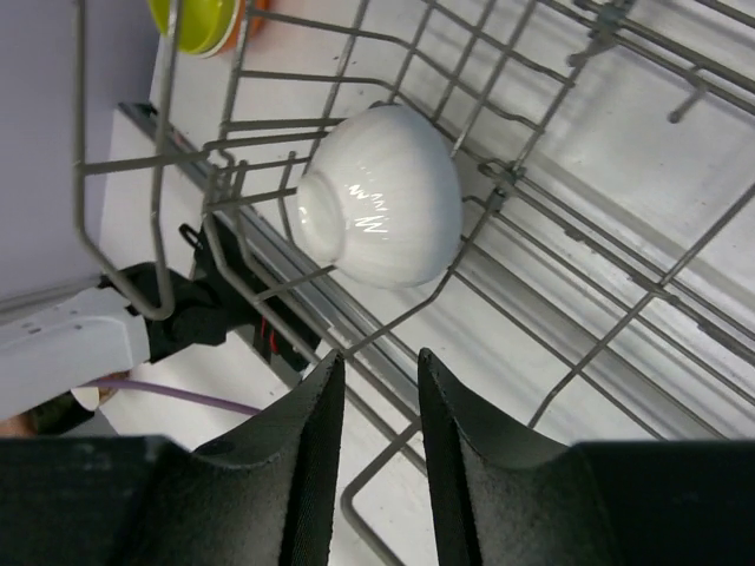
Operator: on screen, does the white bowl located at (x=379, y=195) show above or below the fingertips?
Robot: above
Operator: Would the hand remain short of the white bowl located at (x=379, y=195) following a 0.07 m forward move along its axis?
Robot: yes
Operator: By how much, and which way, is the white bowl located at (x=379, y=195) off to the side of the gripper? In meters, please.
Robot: left 0.003 m
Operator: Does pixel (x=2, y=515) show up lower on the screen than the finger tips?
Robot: yes
